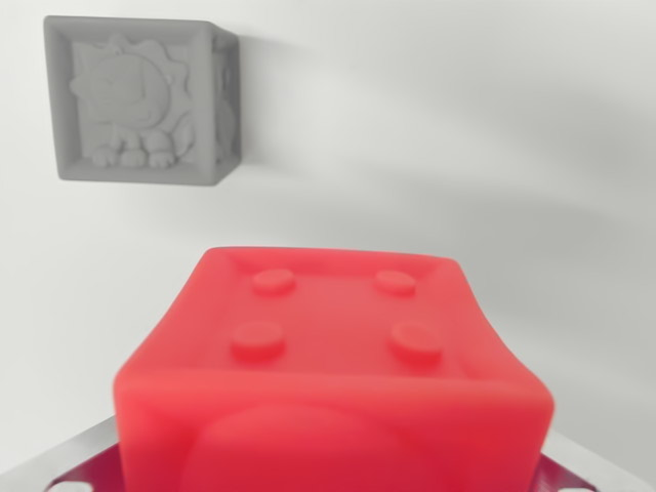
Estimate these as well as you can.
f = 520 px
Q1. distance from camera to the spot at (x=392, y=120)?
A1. About 22.6 cm from the camera.

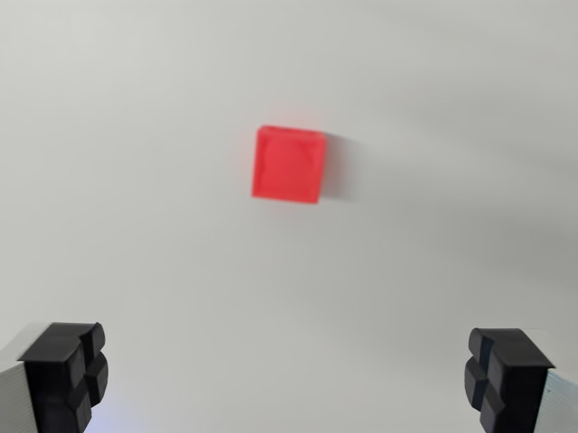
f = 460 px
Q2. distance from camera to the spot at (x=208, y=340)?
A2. About 45.4 cm from the camera.

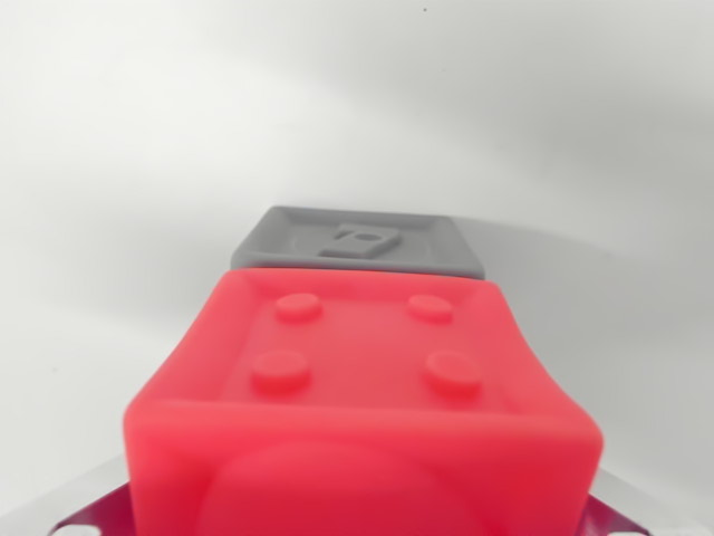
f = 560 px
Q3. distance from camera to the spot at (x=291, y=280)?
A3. About 10.1 cm from the camera.

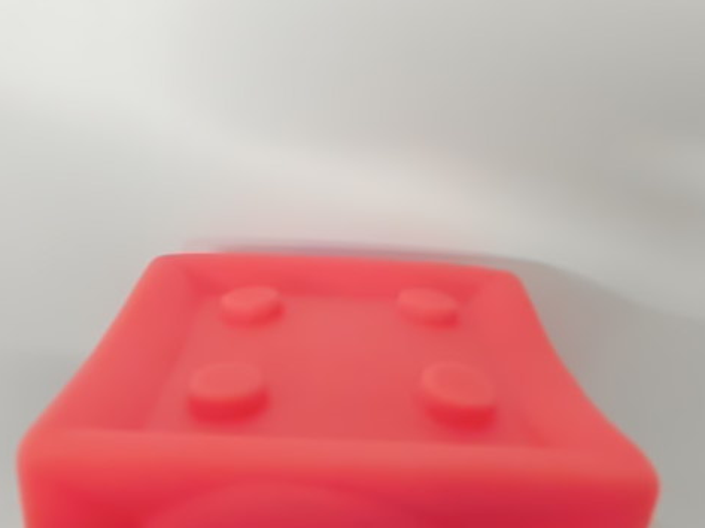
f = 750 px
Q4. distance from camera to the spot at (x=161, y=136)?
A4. About 11.4 cm from the camera.

